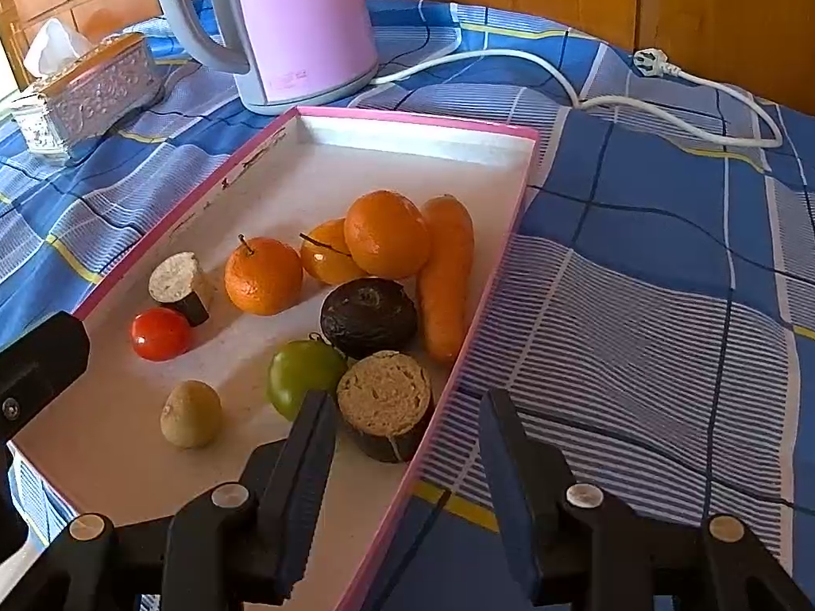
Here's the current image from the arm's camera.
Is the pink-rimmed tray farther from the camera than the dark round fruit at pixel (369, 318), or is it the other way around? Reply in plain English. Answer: Of the pink-rimmed tray and the dark round fruit at pixel (369, 318), the more distant from the viewpoint is the dark round fruit.
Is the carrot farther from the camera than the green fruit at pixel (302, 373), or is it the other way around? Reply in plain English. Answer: Of the carrot and the green fruit at pixel (302, 373), the more distant from the viewpoint is the carrot.
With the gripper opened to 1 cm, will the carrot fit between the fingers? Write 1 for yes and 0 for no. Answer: 0
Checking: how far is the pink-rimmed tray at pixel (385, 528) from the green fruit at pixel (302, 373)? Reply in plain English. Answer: The pink-rimmed tray and the green fruit at pixel (302, 373) are 7.0 cm apart.
